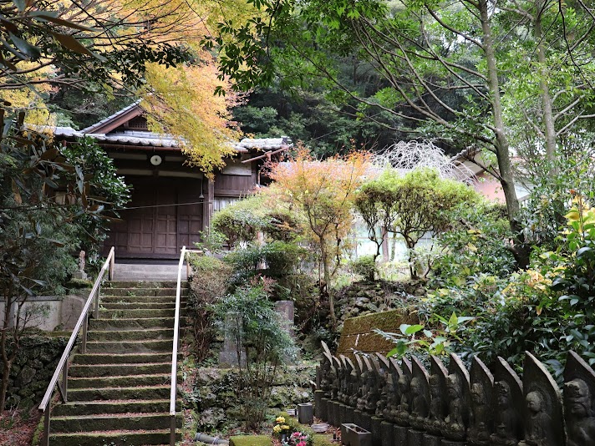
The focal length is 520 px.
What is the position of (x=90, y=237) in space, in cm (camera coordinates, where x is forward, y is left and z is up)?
(387, 153, -11)

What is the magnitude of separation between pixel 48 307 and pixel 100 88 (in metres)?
4.78

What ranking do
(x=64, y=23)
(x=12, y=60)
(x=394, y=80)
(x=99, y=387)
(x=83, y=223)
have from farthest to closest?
(x=83, y=223), (x=99, y=387), (x=394, y=80), (x=12, y=60), (x=64, y=23)

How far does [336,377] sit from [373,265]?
22.4 ft

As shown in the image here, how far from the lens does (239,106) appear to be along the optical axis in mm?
23457

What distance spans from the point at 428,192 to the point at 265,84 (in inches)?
266

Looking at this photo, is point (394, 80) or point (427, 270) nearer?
point (394, 80)

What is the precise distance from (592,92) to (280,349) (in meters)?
6.06

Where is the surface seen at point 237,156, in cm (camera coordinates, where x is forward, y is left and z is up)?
(1627, 187, 208)

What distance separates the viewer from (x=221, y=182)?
1641 centimetres

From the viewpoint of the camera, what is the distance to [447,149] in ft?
81.9

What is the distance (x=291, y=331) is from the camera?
35.6 ft

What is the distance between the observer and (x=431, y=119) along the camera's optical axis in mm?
6829

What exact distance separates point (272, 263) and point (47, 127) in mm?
5551

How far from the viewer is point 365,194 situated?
11.7 metres

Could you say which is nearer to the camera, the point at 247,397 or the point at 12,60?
the point at 12,60

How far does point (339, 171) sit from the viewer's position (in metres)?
11.8

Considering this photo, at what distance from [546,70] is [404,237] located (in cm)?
640

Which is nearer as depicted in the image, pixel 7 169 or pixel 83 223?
pixel 7 169

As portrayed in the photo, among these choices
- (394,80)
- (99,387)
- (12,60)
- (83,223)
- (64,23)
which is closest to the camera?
(64,23)

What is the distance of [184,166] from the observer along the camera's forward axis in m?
15.9

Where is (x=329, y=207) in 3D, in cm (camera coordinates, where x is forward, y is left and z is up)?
(1165, -73, 35)

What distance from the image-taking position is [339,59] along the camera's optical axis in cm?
2414
